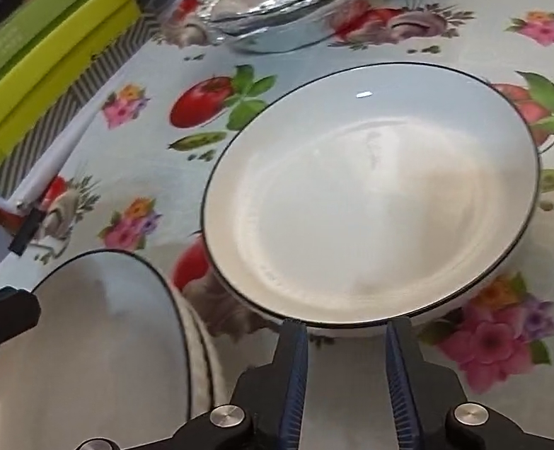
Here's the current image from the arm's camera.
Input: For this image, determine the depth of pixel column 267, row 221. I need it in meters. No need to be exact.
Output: The depth is 0.25 meters.
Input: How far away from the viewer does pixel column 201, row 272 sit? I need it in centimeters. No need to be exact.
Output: Estimated at 25 centimeters.
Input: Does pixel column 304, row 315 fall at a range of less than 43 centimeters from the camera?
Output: Yes.
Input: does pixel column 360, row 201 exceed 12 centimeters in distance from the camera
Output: Yes.
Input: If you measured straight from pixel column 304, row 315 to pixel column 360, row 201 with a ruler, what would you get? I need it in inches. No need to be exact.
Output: I'd say 3 inches.
